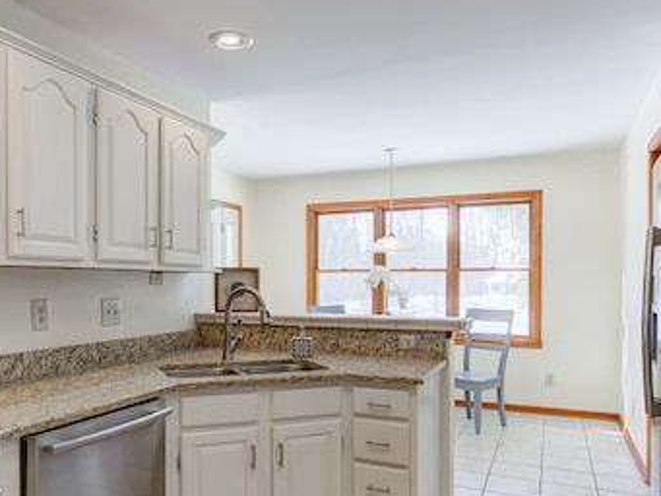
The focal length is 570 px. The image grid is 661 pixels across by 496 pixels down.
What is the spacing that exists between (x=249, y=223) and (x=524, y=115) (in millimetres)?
3277

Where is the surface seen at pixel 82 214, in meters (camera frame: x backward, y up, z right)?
(-2.13, 0.13, -0.97)

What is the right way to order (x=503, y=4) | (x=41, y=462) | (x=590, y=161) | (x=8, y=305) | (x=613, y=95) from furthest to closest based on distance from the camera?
(x=590, y=161) → (x=613, y=95) → (x=503, y=4) → (x=8, y=305) → (x=41, y=462)

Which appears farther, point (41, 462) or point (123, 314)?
point (123, 314)

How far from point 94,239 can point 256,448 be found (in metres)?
1.07

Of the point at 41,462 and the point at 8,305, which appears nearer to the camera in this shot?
the point at 41,462

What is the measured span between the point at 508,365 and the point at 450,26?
3740mm

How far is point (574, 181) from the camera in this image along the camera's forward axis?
18.1ft

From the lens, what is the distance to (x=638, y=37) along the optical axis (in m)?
2.94

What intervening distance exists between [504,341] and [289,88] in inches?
114

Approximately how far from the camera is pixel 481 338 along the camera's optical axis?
17.4 feet

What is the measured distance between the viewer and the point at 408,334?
284 cm

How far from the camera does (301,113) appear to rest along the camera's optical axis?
13.0ft

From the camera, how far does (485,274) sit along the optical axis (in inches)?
229

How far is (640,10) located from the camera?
265cm

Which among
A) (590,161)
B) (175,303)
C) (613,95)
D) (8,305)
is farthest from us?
(590,161)

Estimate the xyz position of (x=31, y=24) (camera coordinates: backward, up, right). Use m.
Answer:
(-2.32, 0.94, -1.26)

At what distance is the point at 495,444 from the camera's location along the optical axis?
173 inches

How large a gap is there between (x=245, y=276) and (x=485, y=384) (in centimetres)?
241

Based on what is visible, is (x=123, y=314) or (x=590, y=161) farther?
(x=590, y=161)

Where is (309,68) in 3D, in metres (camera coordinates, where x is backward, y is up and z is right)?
(-3.13, 0.95, -0.13)

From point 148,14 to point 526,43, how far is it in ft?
5.82

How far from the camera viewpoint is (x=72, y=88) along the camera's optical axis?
6.97ft
